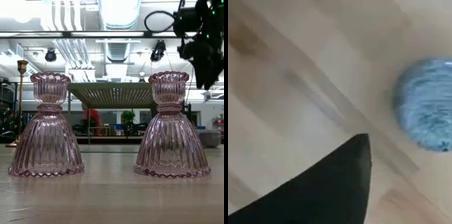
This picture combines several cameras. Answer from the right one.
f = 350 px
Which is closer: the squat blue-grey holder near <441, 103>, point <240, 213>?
Point <240, 213>
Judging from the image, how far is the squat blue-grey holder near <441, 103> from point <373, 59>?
65 millimetres
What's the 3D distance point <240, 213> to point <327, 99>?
207 millimetres
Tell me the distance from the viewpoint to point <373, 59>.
264 millimetres
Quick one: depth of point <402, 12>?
255 millimetres
